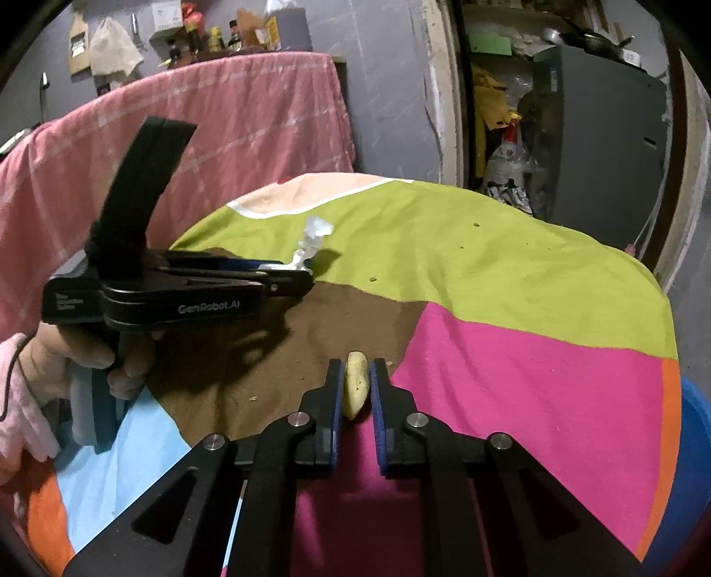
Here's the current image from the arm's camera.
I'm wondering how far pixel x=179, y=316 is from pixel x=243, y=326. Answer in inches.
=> 2.9 inches
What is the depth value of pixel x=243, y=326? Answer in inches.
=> 6.9 inches
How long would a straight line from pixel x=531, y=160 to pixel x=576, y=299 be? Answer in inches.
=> 56.0 inches
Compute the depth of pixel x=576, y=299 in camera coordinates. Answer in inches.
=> 5.1 inches
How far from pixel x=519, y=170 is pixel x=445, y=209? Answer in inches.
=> 52.0 inches
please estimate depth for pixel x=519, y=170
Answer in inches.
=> 44.7 inches
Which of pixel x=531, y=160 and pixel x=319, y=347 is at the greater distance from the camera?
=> pixel x=531, y=160
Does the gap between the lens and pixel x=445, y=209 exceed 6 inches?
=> yes
